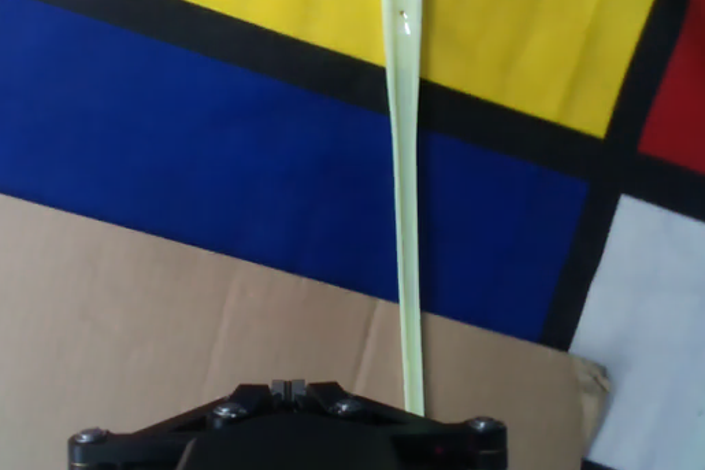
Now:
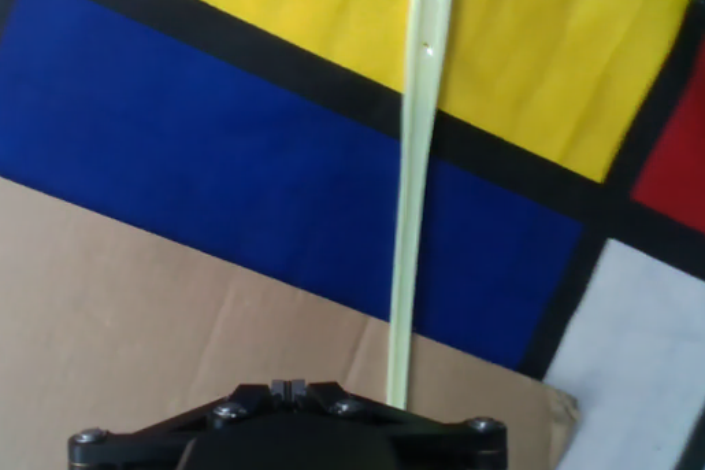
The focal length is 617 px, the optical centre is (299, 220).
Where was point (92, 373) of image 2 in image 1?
[101, 381]
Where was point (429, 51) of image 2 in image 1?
[405, 19]
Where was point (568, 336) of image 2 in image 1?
[588, 301]
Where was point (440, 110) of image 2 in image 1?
[424, 80]
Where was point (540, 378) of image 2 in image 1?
[564, 348]
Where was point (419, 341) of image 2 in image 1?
[431, 320]
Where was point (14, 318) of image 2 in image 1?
[19, 332]
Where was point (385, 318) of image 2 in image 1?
[394, 299]
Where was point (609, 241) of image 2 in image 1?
[622, 198]
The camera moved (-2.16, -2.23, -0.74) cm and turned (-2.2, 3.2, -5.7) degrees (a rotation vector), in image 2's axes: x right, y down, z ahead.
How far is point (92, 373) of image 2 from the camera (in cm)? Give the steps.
Same point in image 1: (101, 381)
Lens distortion: small
Without the rotation = (101, 381) rotated by (2.2, -3.2, 5.7) degrees = (50, 337)
Shift in x = 50 - 92 = -42 px
Pixels from centre = 50 - 299 = -249 px
Depth = (focal length * move right - pixels from centre * move ahead) / shift = (617 * (-2.16) - (-249) * (-0.74)) / (-42) = (-1332.72 - 184.26) / (-42) = -1516.98 / (-42) = 36.1 cm
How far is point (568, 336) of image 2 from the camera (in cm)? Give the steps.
Same point in image 1: (588, 301)
Lens distortion: small
Without the rotation = (588, 301) rotated by (2.2, -3.2, 5.7) degrees = (538, 301)
Shift in y = 301 - 336 = -35 px
Pixels from centre = 301 - 220 = 81 px
Depth = (focal length * move down - pixels from centre * move ahead) / shift = (617 * (-2.23) - 81 * (-0.74)) / (-35) = (-1375.91 - (-59.94)) / (-35) = -1315.97 / (-35) = 37.6 cm
